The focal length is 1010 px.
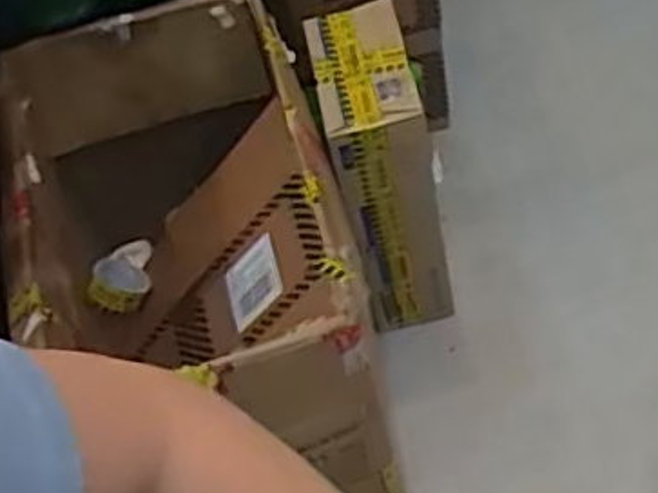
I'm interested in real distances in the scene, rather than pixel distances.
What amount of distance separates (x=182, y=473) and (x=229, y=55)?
3.650ft

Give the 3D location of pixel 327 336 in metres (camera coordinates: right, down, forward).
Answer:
(-0.001, 0.095, 1.077)

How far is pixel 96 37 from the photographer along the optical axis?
58.64 inches

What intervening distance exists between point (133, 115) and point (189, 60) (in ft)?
0.414

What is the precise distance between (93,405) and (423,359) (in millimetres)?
1307

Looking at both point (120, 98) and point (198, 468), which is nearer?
point (198, 468)

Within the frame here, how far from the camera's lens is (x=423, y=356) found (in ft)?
5.634

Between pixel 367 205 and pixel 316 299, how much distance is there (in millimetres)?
239

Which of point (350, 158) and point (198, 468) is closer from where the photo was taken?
point (198, 468)

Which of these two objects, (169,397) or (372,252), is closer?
(169,397)

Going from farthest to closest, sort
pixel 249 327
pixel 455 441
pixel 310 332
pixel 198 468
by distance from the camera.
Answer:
pixel 455 441
pixel 249 327
pixel 310 332
pixel 198 468

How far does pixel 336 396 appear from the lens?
116.4 centimetres

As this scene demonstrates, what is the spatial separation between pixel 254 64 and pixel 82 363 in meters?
1.063

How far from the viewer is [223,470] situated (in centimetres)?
43.8

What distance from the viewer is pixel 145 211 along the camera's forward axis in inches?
67.38

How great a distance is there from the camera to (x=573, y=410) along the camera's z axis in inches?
60.13

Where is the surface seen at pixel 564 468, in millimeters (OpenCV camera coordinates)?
(358, 338, 1503)

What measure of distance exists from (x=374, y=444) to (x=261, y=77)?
56.7cm

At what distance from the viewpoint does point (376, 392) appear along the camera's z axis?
47.18 inches

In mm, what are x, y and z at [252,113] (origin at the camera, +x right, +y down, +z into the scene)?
(-113, -202, 1566)

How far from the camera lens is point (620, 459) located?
1476mm

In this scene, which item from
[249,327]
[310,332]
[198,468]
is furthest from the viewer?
[249,327]

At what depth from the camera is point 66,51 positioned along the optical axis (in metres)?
1.492
